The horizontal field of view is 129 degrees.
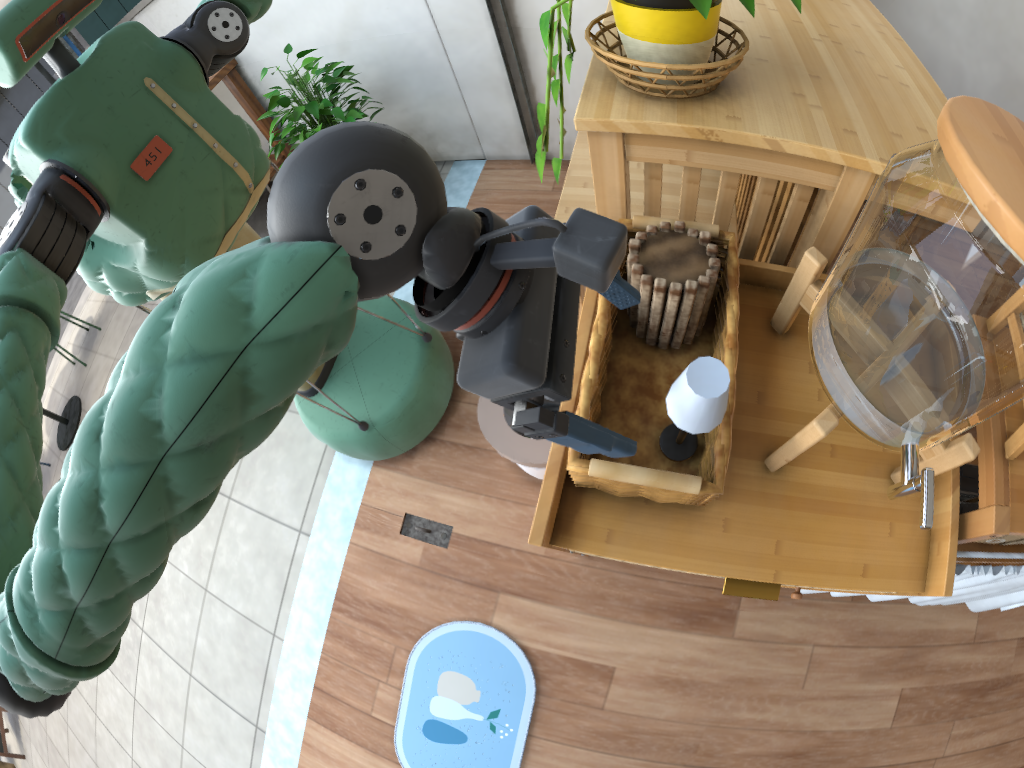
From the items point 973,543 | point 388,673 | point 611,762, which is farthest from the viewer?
point 388,673

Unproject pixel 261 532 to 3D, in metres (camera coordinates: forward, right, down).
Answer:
(1.412, -0.907, 0.538)

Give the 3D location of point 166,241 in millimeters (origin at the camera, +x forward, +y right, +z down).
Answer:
(547, -545, -225)

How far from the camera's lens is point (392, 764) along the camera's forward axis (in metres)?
1.014

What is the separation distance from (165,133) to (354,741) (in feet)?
5.332

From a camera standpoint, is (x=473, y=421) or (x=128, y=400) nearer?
(x=128, y=400)

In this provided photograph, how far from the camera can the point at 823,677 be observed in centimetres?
86.2

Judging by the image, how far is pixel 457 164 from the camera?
1.898 meters

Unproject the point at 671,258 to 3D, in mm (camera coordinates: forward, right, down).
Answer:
(437, 164, -129)

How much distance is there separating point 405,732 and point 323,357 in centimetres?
137.0

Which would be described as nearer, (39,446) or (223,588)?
(39,446)

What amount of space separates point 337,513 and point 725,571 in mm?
1269

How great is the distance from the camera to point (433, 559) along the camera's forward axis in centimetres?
125.5

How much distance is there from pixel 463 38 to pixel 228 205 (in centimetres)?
117.2

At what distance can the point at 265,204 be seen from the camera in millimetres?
2193

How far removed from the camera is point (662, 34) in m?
0.330

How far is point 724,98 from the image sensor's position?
0.382 metres

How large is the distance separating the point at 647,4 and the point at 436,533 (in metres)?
1.322

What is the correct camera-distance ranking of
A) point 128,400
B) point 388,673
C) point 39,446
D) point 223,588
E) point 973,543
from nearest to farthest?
point 128,400 < point 39,446 < point 973,543 < point 388,673 < point 223,588

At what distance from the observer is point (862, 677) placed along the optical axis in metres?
0.821

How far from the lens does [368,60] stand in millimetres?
1423

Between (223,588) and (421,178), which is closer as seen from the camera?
(421,178)

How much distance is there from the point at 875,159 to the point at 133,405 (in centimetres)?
60.3
